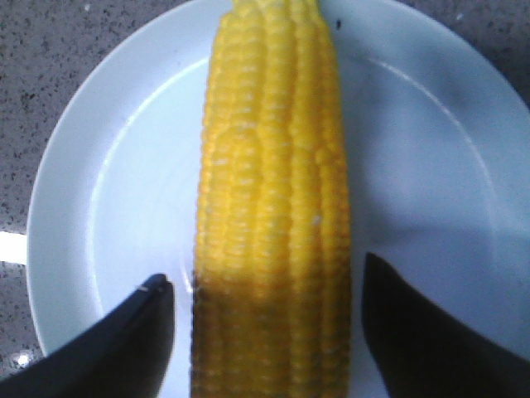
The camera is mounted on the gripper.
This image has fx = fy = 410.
gripper approach offset of the plate at pixel (439, 126) - 3.4 cm
jaw alignment to the plate at pixel (439, 126) - 5.4 cm to the right; 4.3 cm up
left-right and up-down from the tool axis to the corn at pixel (271, 296) - 0.1 cm to the left; 0.9 cm up
